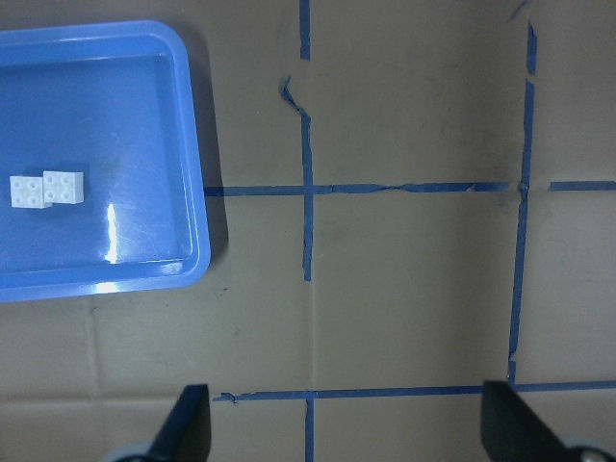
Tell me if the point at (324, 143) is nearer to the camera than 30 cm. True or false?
false
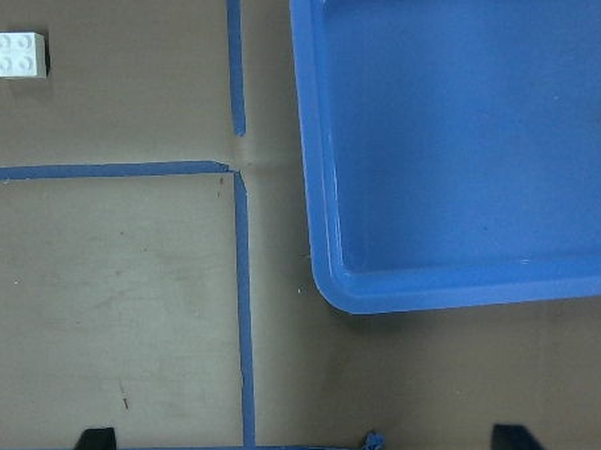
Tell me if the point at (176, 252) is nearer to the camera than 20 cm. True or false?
false
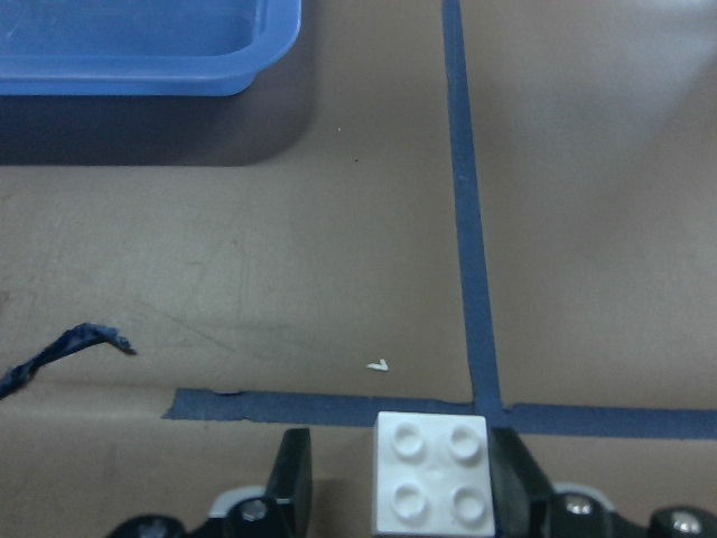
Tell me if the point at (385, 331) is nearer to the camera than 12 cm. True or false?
false
